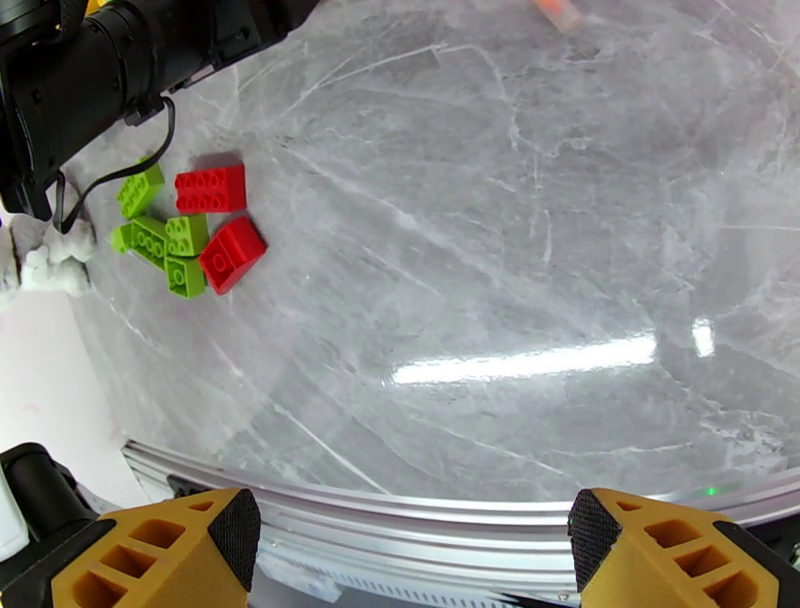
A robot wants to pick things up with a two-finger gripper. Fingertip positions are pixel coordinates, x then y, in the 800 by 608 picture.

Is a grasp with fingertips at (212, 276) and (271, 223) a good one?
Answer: Yes

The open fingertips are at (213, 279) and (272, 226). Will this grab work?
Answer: Yes

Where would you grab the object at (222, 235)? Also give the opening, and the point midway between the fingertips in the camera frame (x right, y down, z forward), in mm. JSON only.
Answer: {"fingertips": [[218, 224], [256, 287]], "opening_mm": 58, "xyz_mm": [-129, -37, 292]}

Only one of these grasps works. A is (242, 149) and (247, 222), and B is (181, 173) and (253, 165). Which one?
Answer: B

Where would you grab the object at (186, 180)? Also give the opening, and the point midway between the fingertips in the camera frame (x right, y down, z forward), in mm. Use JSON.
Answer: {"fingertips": [[211, 154], [216, 222]], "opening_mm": 52, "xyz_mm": [-148, -88, 281]}

